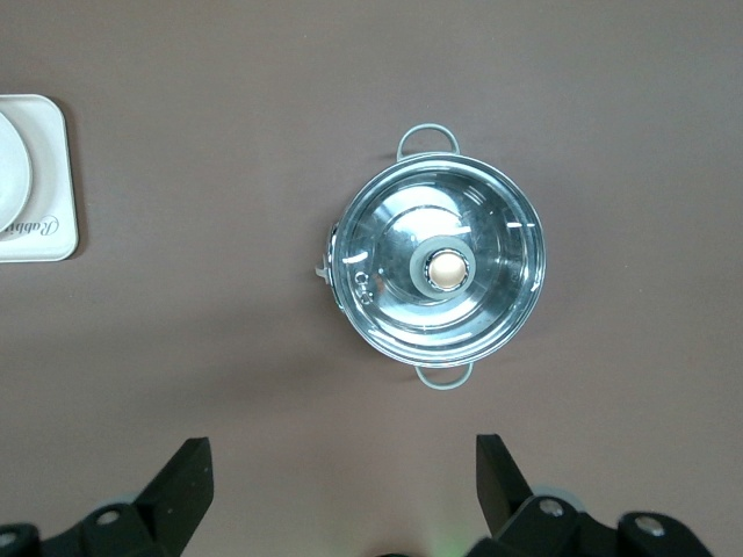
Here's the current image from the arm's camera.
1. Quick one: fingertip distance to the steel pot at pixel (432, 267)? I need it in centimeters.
30.9
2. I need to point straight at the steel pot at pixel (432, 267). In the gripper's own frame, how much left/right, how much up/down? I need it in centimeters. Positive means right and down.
(7.2, -3.8)
